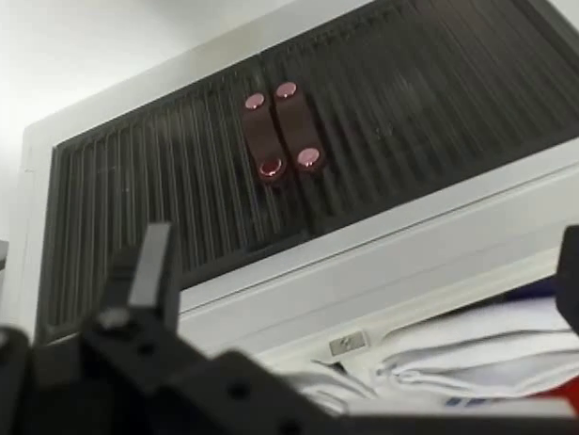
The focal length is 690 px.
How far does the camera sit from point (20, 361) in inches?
3.95

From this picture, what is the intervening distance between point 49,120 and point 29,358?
1.822 feet

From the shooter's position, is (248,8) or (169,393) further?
(248,8)

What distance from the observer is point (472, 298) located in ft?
1.191

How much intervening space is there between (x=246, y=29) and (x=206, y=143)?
119mm

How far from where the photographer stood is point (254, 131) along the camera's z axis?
495mm

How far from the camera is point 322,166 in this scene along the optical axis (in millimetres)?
452

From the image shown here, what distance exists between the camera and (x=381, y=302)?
0.373 metres

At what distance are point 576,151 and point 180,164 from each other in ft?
0.894

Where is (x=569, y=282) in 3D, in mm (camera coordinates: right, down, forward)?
(63, 15, 164)

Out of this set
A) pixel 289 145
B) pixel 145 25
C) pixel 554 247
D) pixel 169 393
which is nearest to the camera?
pixel 169 393

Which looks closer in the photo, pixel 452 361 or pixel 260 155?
pixel 452 361

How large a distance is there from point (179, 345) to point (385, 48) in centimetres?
42.5

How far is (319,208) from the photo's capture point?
0.431 meters

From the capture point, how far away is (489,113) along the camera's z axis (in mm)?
427

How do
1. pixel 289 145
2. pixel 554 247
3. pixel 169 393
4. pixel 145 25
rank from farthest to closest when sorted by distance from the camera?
pixel 145 25 > pixel 289 145 > pixel 554 247 > pixel 169 393

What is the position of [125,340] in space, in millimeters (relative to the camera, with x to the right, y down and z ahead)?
(-26, 19, 109)

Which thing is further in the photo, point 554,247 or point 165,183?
point 165,183

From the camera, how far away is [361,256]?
1.298 feet

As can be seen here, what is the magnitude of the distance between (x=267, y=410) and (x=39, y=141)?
1.874 ft

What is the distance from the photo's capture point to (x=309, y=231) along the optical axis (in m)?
0.424

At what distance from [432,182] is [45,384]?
33.1cm

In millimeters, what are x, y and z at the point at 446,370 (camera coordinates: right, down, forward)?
(81, 79, 371)
